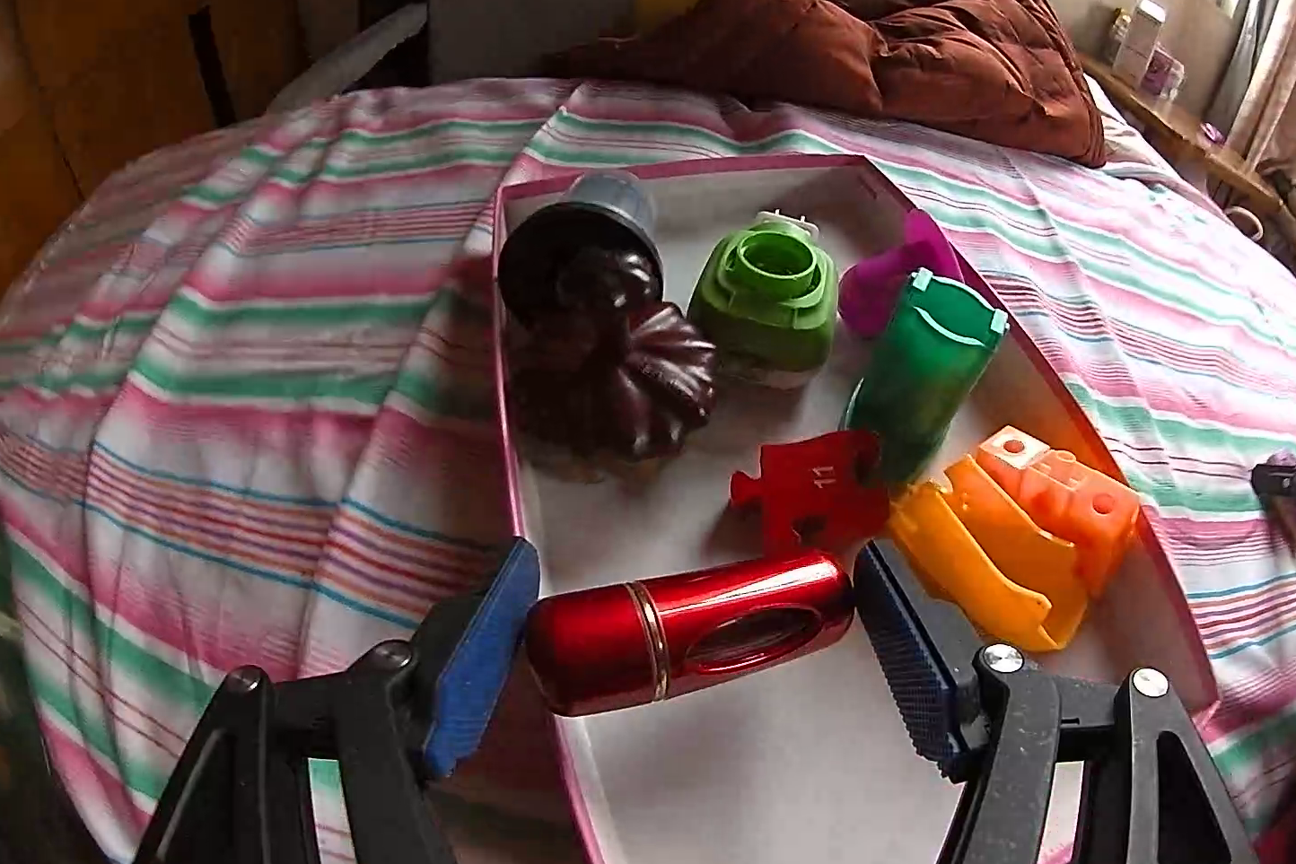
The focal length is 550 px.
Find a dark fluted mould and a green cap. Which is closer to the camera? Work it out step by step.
Dark fluted mould: at (628, 381), depth: about 15.0 cm
Green cap: at (767, 301), depth: about 17.6 cm
Compare the depths: 15.0 < 17.6
Answer: dark fluted mould
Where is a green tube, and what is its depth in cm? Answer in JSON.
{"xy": [924, 372], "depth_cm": 15.6}
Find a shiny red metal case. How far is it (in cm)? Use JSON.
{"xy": [691, 628], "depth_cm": 9.8}
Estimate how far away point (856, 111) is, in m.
0.363
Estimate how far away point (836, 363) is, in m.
0.209
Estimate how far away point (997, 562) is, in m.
0.140
